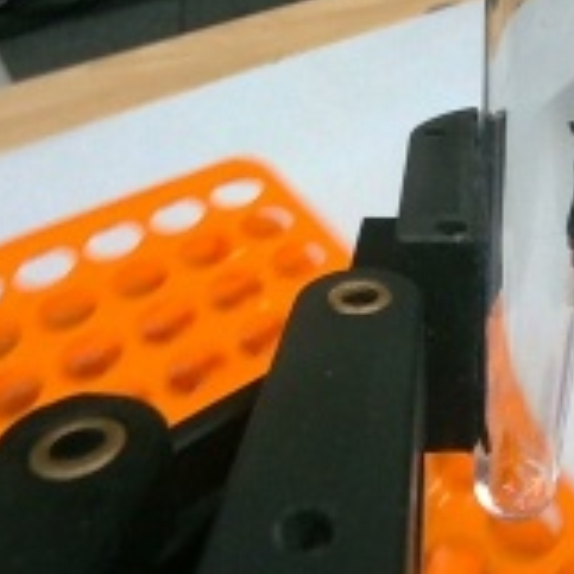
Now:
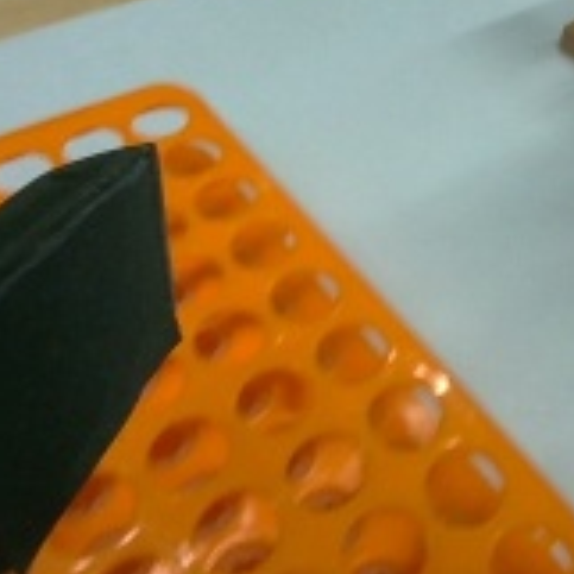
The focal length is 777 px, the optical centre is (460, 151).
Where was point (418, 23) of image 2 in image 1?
[468, 96]
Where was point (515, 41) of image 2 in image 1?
[562, 109]
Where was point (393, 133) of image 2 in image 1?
hidden
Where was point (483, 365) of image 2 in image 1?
hidden
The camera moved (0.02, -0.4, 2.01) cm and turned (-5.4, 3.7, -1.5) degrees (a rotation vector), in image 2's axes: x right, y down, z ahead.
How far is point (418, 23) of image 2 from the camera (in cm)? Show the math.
Same point in image 1: (468, 96)
Lens distortion: small
Without the rotation = (468, 96) rotated by (5.4, -3.7, 1.5) degrees = (420, 21)
Disparity in x = 420 - 418 = 2 px, too small to triangulate
Depth ≈ 40.8 cm
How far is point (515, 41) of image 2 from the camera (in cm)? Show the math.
Same point in image 1: (562, 109)
Lens distortion: small
Without the rotation = (562, 109) rotated by (5.4, -3.7, 1.5) degrees = (514, 38)
Disparity in y = 38 - 41 = -3 px, too small to triangulate
Depth ≈ 40.5 cm
